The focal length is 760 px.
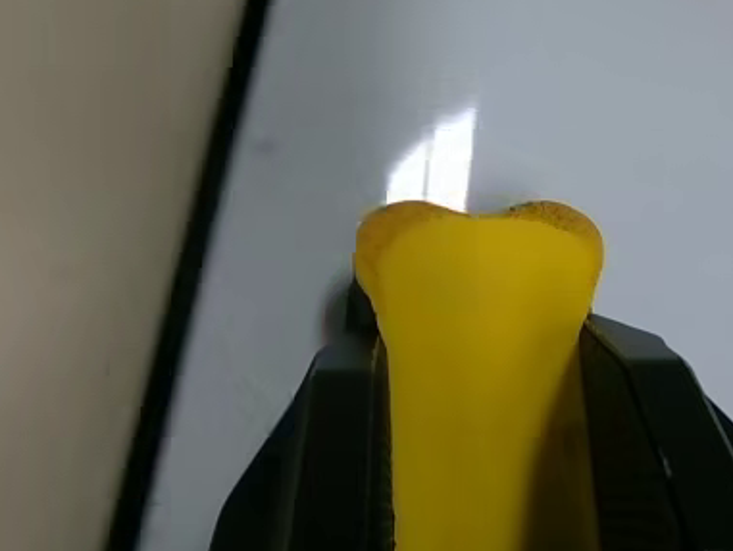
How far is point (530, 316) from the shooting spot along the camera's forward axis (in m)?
0.094

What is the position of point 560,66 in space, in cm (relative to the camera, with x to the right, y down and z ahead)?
(3.3, -3.5, 12.7)

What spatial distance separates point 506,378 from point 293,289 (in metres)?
0.034

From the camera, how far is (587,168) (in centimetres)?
12.2

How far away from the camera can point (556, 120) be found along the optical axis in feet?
0.407

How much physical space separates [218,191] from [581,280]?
0.175ft

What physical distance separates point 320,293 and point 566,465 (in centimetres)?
4.2

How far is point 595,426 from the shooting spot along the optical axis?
88mm

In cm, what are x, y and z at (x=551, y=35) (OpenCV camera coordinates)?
(3.2, -4.1, 12.8)

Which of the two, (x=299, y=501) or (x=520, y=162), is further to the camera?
(x=520, y=162)

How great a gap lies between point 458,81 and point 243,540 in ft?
0.274

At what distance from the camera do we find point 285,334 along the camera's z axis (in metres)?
0.107

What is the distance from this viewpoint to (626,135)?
12.5 centimetres

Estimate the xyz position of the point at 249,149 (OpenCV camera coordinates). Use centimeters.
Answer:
(-1.7, -1.9, 11.5)

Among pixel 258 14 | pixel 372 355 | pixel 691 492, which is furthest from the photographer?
pixel 258 14

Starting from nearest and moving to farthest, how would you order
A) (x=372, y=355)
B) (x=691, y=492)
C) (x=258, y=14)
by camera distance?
(x=691, y=492) → (x=372, y=355) → (x=258, y=14)

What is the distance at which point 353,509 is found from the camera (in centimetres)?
6.4

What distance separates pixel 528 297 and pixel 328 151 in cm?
4.0

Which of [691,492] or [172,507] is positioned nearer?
[691,492]

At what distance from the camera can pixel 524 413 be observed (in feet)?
0.294

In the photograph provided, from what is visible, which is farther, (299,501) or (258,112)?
(258,112)

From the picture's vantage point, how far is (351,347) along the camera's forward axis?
9.2 cm
